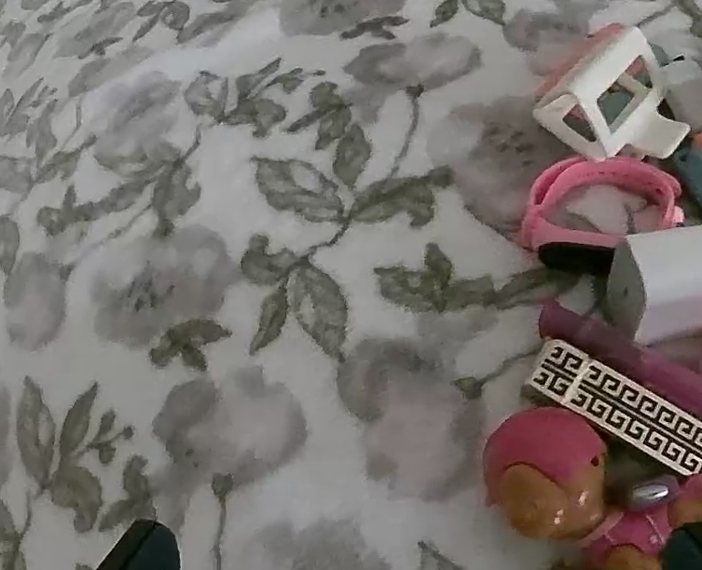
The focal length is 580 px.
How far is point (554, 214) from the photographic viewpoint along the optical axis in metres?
0.221

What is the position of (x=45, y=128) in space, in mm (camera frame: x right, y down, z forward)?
(-208, -111, 340)

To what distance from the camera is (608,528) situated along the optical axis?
0.474 ft

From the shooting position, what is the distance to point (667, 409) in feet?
0.535

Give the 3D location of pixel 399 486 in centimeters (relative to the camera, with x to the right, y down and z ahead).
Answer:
(1.6, 6.9, 18.8)

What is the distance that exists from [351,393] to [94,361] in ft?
0.408

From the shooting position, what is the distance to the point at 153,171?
0.287m

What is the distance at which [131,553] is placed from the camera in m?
0.089

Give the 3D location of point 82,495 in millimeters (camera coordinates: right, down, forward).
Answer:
(-119, 86, 217)

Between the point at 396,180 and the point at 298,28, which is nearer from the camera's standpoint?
the point at 396,180

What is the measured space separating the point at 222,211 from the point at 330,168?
5.4cm

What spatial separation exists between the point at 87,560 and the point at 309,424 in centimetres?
11.6

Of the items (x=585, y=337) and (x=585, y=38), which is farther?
(x=585, y=38)

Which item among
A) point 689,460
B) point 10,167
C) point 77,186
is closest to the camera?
point 689,460

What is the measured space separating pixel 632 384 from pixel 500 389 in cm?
4.7

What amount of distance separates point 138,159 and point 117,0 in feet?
0.693

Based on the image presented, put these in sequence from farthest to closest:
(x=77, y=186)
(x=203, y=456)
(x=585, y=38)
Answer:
1. (x=77, y=186)
2. (x=585, y=38)
3. (x=203, y=456)

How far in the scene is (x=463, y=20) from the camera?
28.6 cm

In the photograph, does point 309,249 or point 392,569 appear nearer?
point 392,569

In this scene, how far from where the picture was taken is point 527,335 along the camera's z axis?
20.2 cm

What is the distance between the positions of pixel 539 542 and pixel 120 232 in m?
0.236

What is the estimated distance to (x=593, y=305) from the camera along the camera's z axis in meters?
0.200

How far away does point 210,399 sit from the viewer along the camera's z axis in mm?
221
